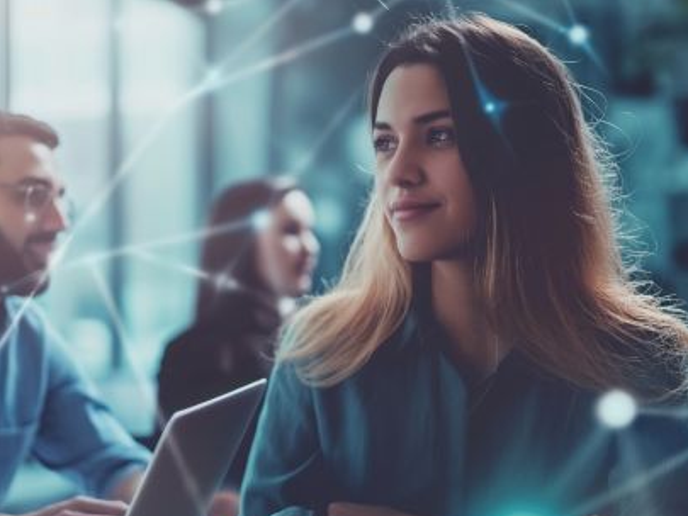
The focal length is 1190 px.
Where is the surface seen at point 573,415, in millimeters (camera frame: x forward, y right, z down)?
(1392, 267, 183)

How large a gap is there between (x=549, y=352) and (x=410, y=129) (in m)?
0.31

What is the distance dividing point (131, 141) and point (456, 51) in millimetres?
2713

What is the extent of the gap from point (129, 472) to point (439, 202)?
878 mm

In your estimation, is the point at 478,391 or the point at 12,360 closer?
the point at 478,391

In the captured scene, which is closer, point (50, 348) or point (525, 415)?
point (525, 415)

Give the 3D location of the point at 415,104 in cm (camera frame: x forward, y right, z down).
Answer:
(141, 8, -18)

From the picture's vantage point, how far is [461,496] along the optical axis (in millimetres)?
1387

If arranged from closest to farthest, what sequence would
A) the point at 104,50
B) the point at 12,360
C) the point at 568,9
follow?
the point at 12,360 → the point at 104,50 → the point at 568,9

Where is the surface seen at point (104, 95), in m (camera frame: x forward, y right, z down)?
(3.64, -0.73, -0.50)

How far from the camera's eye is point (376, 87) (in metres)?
1.50

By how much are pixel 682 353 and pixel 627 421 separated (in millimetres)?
130

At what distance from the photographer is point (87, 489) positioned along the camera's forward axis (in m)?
2.07

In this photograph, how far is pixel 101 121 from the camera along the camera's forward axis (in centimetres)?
368

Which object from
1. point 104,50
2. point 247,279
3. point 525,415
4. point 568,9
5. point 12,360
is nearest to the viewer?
point 525,415

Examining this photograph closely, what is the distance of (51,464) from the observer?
2098 mm

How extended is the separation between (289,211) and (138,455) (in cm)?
132

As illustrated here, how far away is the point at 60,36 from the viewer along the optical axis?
335 cm

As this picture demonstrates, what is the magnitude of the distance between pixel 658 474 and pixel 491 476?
192 millimetres

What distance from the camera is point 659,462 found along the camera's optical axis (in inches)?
52.0

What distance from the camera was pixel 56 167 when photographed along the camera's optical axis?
199 centimetres

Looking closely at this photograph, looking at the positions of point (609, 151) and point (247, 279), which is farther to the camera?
point (247, 279)

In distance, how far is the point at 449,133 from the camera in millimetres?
1402
